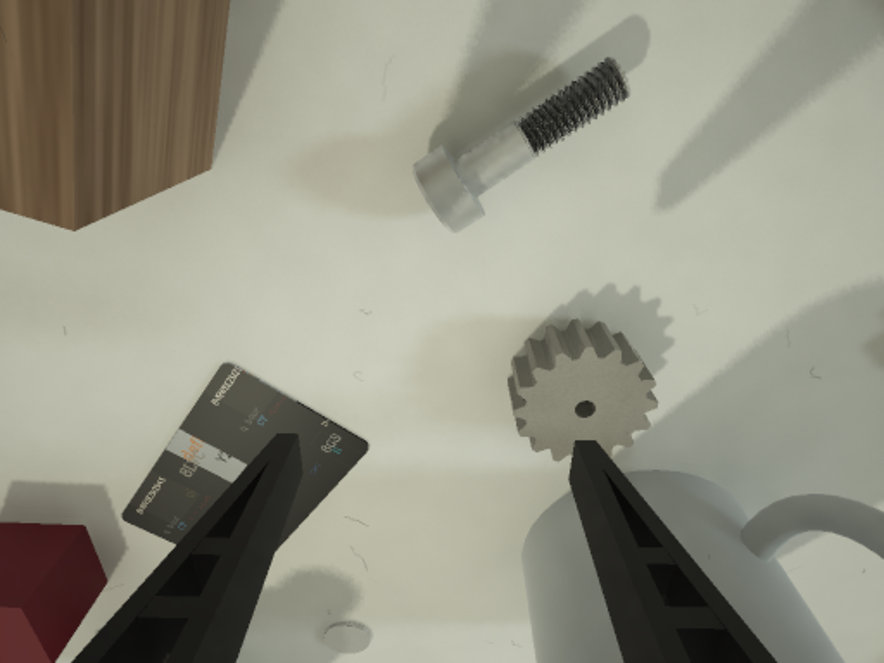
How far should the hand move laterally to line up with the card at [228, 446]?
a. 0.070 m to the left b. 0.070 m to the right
a
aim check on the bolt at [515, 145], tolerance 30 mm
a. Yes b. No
b
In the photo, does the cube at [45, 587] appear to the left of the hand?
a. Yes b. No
a
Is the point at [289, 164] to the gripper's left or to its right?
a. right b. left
b
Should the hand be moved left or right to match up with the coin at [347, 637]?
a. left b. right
a
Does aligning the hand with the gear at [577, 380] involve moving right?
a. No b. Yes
b
